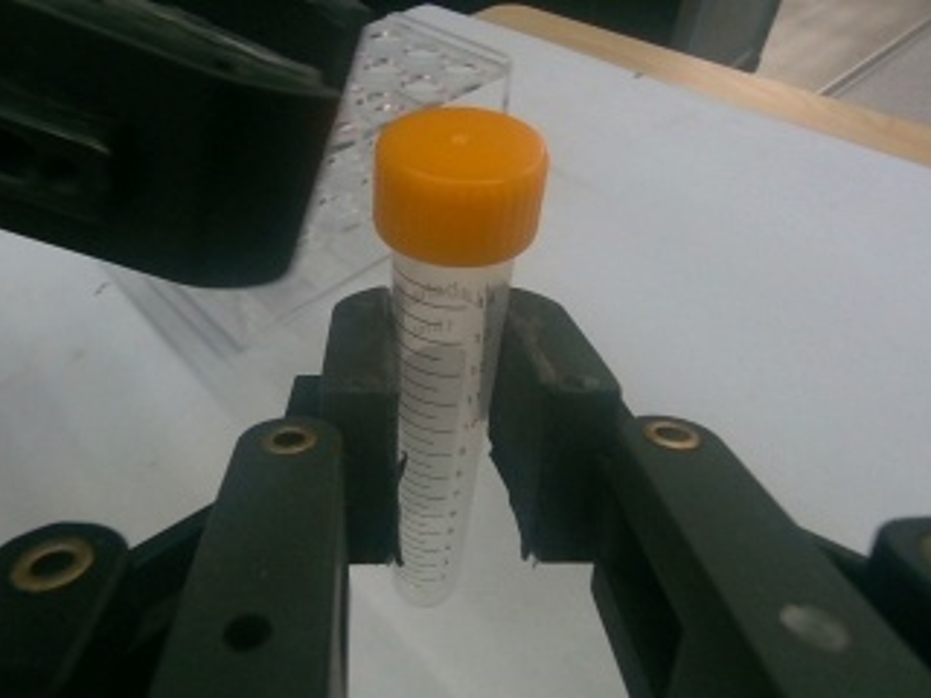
Width-wise, the orange cap comes in at 17mm.
Along the camera's viewing axis, the orange cap is 64mm out.
